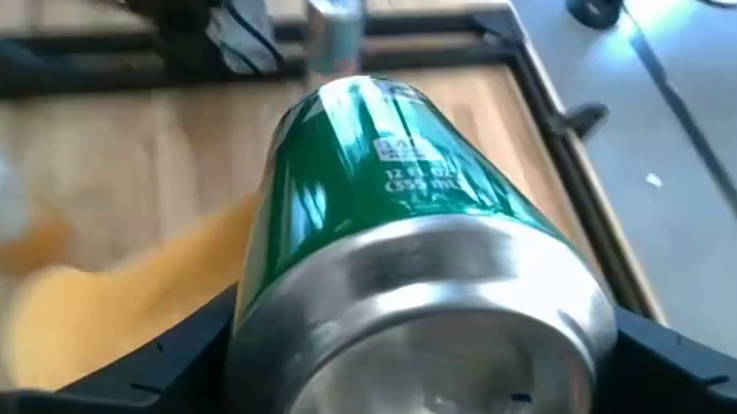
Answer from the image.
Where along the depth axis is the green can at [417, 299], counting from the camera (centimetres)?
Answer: 6.4 centimetres
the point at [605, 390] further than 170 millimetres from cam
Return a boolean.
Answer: False
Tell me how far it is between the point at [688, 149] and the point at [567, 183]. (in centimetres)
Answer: 162.5 centimetres
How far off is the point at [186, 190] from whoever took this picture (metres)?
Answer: 0.429 metres
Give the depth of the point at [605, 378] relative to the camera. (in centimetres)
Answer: 7.5 centimetres
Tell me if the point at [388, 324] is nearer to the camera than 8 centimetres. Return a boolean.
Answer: True
